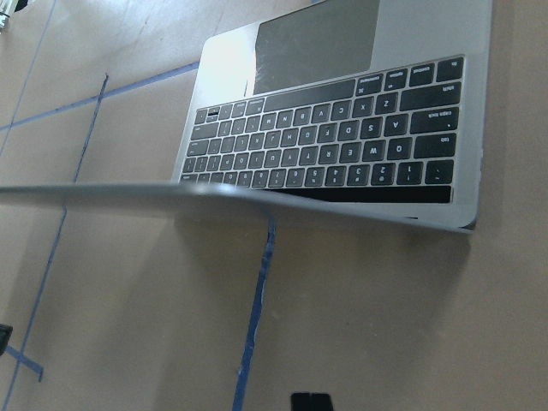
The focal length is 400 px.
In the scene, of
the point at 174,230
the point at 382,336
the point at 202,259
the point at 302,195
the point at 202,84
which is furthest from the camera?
the point at 202,84

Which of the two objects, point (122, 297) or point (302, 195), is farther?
point (122, 297)

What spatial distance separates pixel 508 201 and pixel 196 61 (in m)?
0.390

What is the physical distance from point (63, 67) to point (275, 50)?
0.589m

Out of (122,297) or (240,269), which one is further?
(122,297)

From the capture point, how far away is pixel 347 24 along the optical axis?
343 millimetres

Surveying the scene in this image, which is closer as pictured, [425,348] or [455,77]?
[425,348]

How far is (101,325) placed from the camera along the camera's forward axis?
0.450 meters

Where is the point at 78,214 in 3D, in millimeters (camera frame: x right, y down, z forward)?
(-280, 15, 563)

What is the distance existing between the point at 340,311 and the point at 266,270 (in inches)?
2.98

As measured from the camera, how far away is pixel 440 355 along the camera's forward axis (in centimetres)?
23.2

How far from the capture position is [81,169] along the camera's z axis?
1.968ft

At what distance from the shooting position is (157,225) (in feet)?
1.438

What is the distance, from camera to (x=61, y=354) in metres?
0.484

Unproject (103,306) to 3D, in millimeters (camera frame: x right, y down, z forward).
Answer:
(-199, 118, 459)

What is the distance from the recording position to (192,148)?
1.403 ft

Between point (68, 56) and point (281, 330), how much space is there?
74.7 centimetres

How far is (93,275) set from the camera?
49.2 cm

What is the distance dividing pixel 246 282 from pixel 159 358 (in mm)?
123

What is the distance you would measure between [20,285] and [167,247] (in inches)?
13.92

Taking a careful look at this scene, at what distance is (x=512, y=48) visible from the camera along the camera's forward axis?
0.844 feet

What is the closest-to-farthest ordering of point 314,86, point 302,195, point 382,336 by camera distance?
point 382,336 < point 302,195 < point 314,86

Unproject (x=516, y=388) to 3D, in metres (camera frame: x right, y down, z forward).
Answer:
(0.126, 0.096, 0.206)
